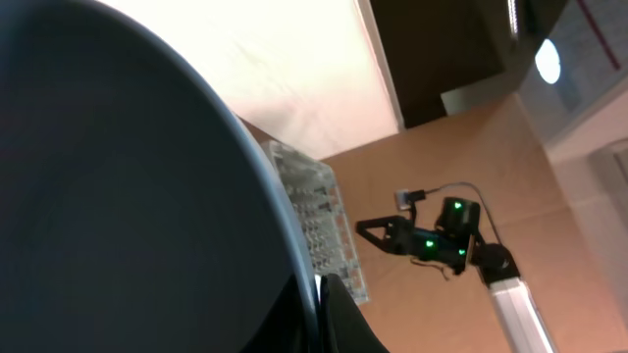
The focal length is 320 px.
Operator: am i right that the spot at pixel column 309, row 117 is further from camera than the spot at pixel column 593, row 140
(1) Yes (2) No
Robot: 2
Operator: Of the spot at pixel column 211, row 307 and the spot at pixel column 358, row 102, which sits deeper in the scene?
(1) the spot at pixel column 211, row 307 (2) the spot at pixel column 358, row 102
Robot: 2
Operator: How much greater is the camera distance to the spot at pixel column 523, row 147 than to the spot at pixel column 515, row 309?
(1) 0.51m (2) 2.24m (3) 0.84m (4) 1.37m
Robot: 1
Operator: How far away from the viewer does the spot at pixel column 410, row 210 sit?
(1) 0.97m (2) 0.41m (3) 0.63m
Robot: 3
Operator: Work out how far the spot at pixel column 410, row 210 is from the spot at pixel column 593, row 140.
(1) 2.62m (2) 5.73m (3) 12.53m
Robot: 1
